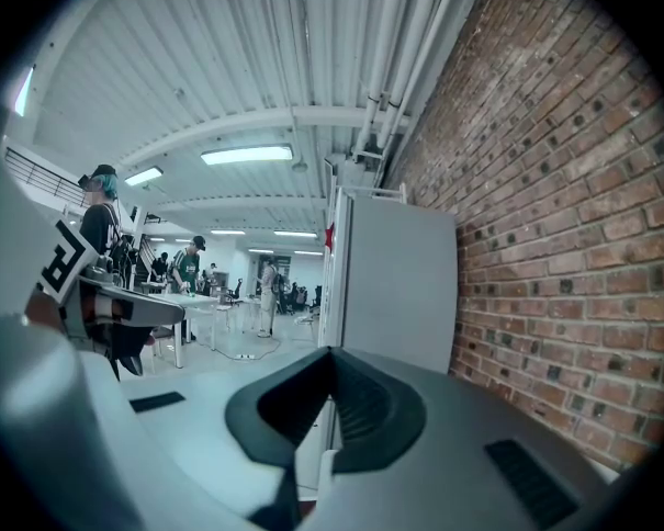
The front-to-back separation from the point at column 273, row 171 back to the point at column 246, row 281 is one hundred thirty-four centimetres.
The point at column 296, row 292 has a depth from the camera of three hundred ninety-seven centimetres.
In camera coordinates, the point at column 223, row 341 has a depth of two hundred forty-one centimetres.
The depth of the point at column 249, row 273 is three hundred eighty-two centimetres.
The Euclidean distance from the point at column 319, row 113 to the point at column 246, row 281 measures three hundred seventy centimetres.
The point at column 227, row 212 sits three hundred fifty-three centimetres from the camera.
